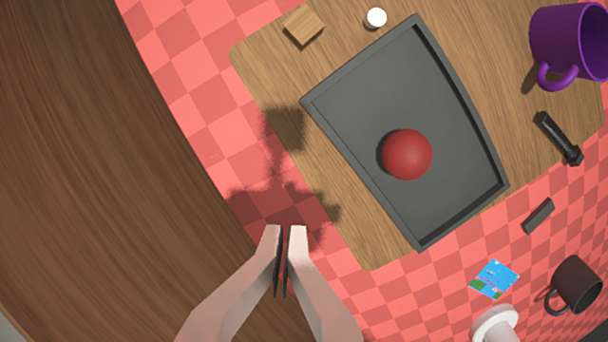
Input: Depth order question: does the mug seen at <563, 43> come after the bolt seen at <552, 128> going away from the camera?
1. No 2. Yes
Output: 1. No
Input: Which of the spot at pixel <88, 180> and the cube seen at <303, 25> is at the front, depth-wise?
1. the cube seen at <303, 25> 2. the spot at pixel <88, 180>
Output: 1. the cube seen at <303, 25>
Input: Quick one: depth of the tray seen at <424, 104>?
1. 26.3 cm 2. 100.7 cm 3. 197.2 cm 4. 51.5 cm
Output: 1. 26.3 cm
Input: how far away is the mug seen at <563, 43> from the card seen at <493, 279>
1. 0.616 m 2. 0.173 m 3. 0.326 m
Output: 3. 0.326 m
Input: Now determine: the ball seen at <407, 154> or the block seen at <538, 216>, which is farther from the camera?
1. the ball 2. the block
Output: 2. the block
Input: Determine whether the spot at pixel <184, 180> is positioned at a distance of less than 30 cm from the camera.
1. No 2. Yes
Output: 1. No
